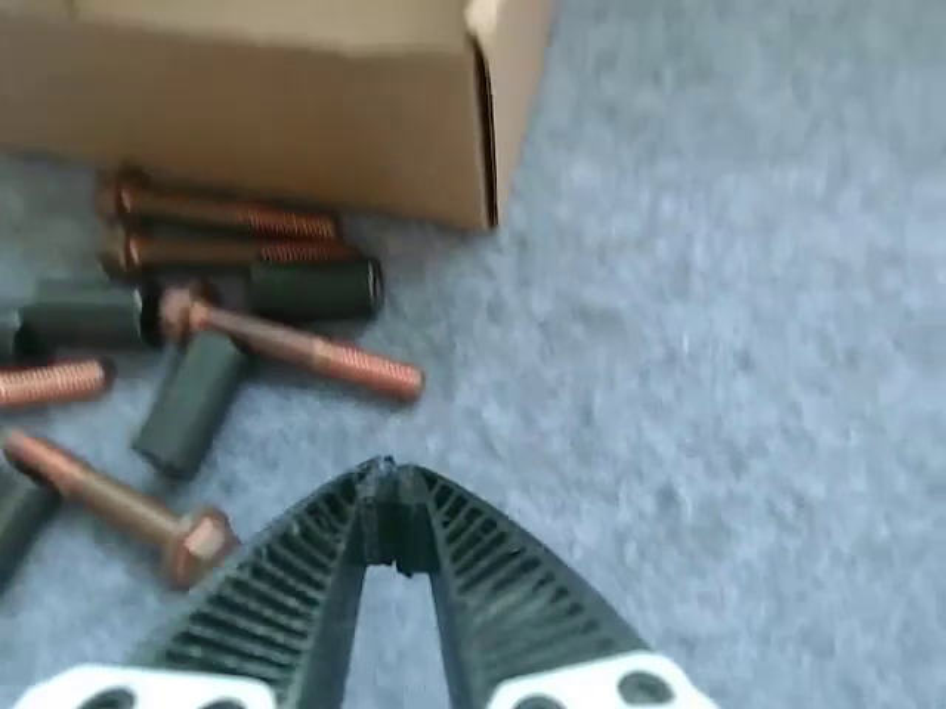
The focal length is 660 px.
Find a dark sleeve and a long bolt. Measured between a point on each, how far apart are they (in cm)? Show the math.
Dark sleeve: pixel (186, 401), depth ≈ 17.4 cm
Long bolt: pixel (288, 344), depth ≈ 18.5 cm
Difference in the image plane ≈ 2.8 cm
Depth difference = 18.5 − 17.4 = 1.1 cm
Distance = √(difference in the image plane² + depth difference²) = √(2.8² + 1.1²) = 3.0 cm
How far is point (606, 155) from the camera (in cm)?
21.0
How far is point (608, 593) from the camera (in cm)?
15.9
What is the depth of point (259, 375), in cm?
19.2
